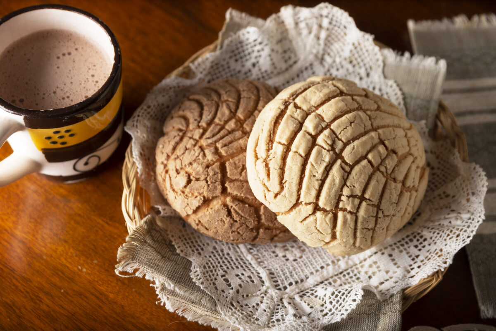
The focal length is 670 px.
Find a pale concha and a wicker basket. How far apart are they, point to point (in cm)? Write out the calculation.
Pale concha: pixel (335, 164), depth: about 40.2 cm
Wicker basket: pixel (141, 200), depth: about 47.4 cm
Gap across the image: about 13.1 cm
Depth gap = 47.4 - 40.2 = 7.2 cm
Distance = sqrt(gap across the image^2 + depth gap^2) = sqrt(13.1^2 + 7.2^2) = 14.9 cm
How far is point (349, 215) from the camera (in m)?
0.409
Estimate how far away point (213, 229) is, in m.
0.441
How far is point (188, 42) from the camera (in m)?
0.536
